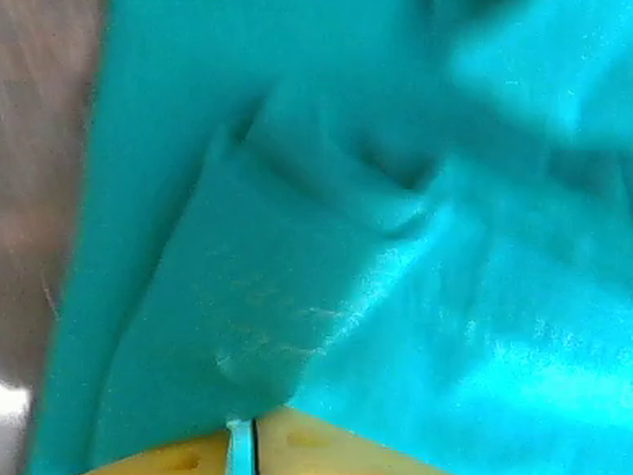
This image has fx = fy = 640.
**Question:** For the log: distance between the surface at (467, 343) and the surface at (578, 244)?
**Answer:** Roughly 0.024 metres.

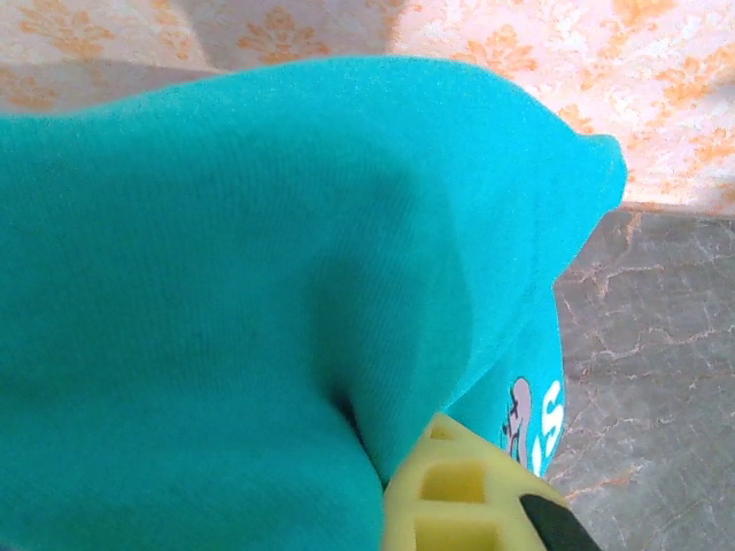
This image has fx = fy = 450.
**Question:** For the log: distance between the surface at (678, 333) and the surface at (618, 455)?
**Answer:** Roughly 0.129 metres.

